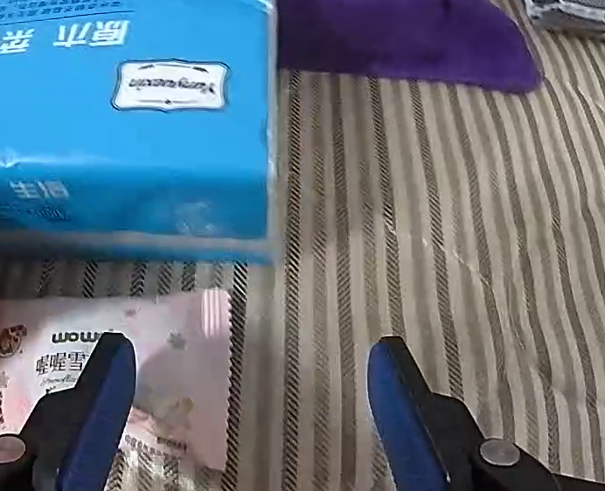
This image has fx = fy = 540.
In the depth comparison of the point at column 571, row 395 and the point at column 543, row 181, the closer one is the point at column 571, row 395.
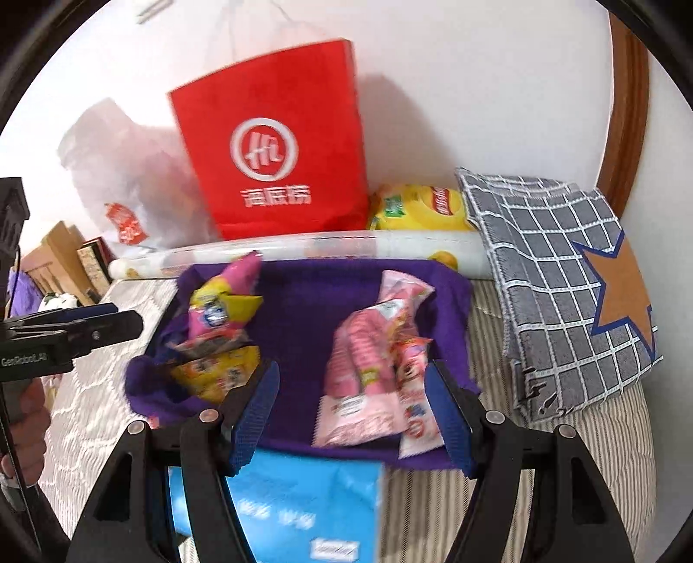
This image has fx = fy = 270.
In the depth comparison of the point at column 270, row 196 and the point at column 325, row 389, the closer one is the point at column 325, row 389.
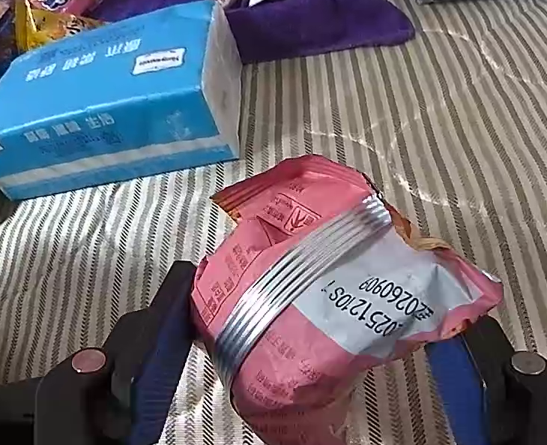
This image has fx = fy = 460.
In the depth comparison of the point at column 529, row 9 and the point at column 515, row 218, the closer one is the point at column 515, row 218.
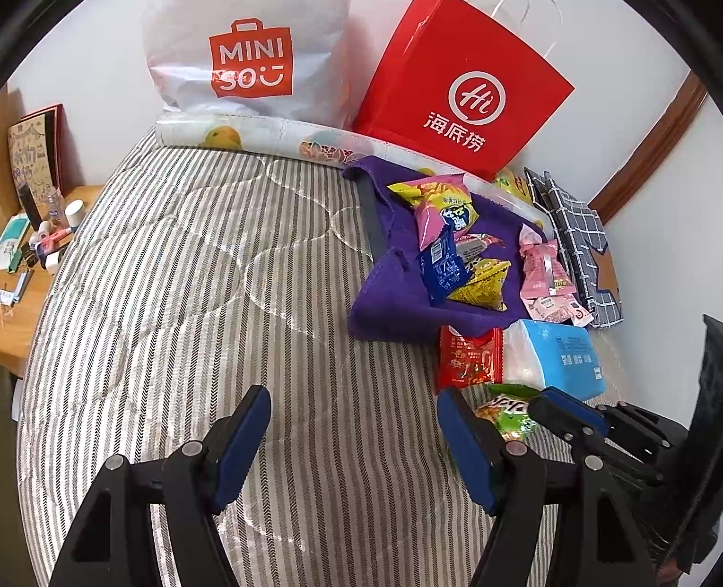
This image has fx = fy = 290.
In the depth comparison of the point at column 350, row 411 and the point at column 481, row 269, the closer one is the point at column 350, row 411.
